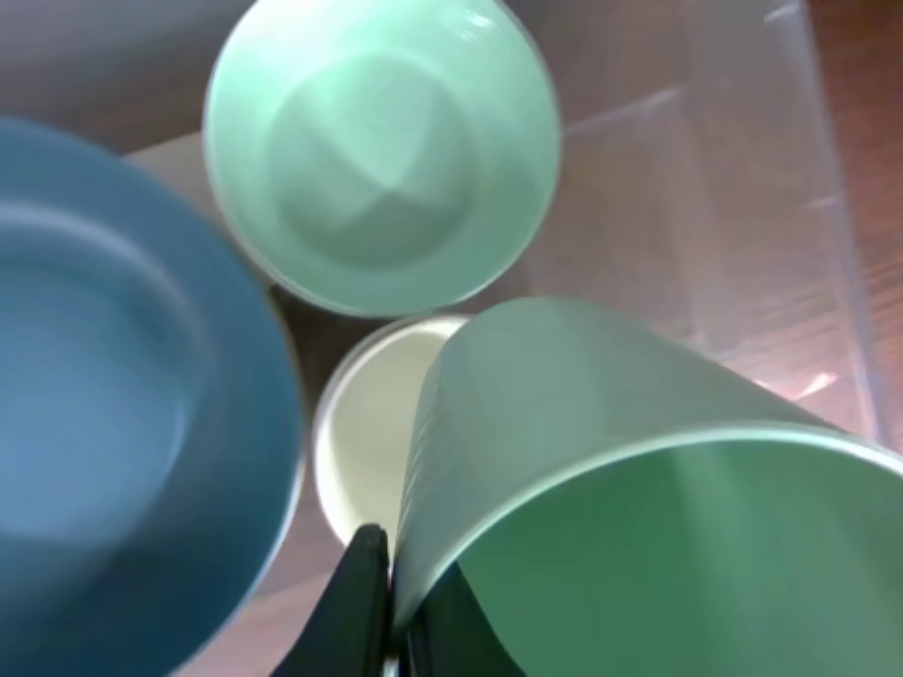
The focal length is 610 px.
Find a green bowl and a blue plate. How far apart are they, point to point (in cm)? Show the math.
Green bowl: pixel (384, 125), depth ≈ 25.7 cm
Blue plate: pixel (53, 416), depth ≈ 23.9 cm
Gap across the image ≈ 17.8 cm
Depth gap = 25.7 - 23.9 = 1.8 cm
Distance = sqrt(gap across the image^2 + depth gap^2) = sqrt(17.8^2 + 1.8^2) = 17.9 cm
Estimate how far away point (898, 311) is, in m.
0.327
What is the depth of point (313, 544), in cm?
28.4
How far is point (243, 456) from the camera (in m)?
0.235
